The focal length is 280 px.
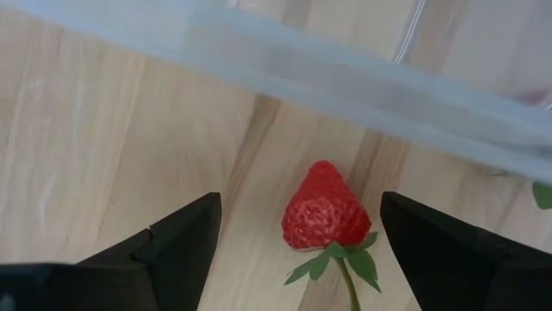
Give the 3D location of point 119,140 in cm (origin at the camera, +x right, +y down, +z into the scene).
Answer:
(-6.6, -0.7, 11.5)

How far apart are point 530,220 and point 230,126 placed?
13.4cm

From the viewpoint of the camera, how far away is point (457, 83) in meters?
0.112

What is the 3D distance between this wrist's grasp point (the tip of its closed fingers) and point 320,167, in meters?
0.017

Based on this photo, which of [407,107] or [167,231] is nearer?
[167,231]

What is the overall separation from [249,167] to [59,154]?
0.080m

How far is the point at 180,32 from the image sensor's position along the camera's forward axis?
0.110m

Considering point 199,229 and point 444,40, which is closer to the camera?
point 199,229

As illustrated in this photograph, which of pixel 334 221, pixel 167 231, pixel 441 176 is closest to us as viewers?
pixel 167 231

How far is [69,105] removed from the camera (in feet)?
0.371

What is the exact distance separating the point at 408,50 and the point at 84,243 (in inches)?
6.21

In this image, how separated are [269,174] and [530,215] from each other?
11.3cm

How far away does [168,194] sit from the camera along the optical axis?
11.7cm

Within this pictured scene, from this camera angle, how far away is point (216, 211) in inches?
3.89

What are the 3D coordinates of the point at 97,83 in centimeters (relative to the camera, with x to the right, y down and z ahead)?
(-7.3, -3.0, 11.2)

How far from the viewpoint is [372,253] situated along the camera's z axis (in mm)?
120

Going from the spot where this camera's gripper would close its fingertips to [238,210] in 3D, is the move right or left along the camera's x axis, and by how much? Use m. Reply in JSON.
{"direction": "left", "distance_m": 0.027}

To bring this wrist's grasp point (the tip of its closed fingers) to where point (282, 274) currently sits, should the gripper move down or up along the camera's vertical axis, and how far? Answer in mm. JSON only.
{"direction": "down", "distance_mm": 31}

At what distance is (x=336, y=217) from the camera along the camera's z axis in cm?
9.5

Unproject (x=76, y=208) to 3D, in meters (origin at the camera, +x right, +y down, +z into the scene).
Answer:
(-0.086, 0.021, 0.118)

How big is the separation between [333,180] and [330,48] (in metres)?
0.052

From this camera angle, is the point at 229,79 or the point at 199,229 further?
the point at 229,79

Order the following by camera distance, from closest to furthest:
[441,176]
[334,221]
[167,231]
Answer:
1. [167,231]
2. [334,221]
3. [441,176]

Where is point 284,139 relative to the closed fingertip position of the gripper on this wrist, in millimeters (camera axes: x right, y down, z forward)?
(-8, -27, 5)

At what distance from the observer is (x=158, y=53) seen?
0.111 meters

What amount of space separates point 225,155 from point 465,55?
0.105m

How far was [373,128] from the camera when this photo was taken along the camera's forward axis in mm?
114
